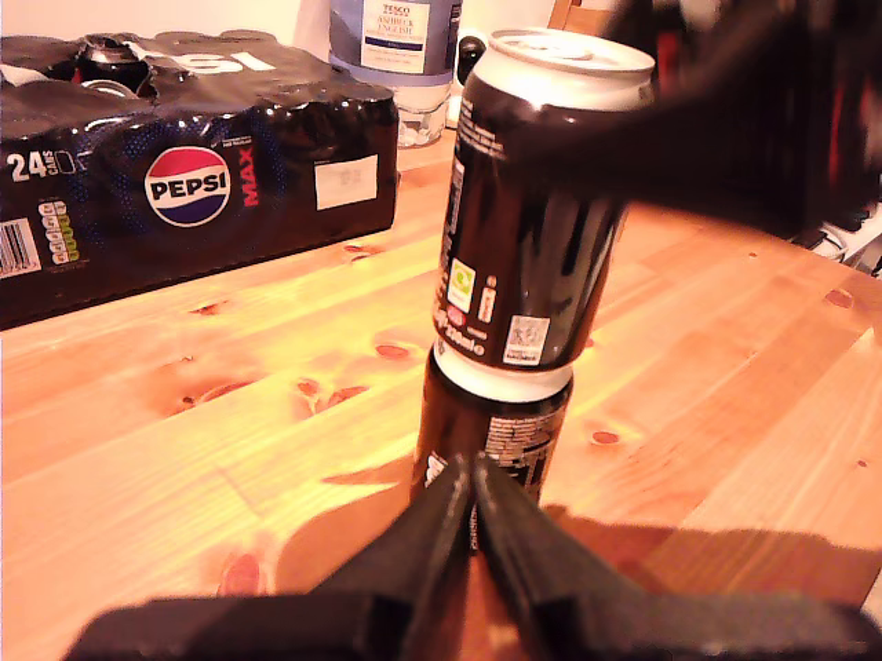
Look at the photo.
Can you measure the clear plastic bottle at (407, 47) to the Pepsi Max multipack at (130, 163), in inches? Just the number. 15.0
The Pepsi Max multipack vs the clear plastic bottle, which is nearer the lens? Pepsi Max multipack
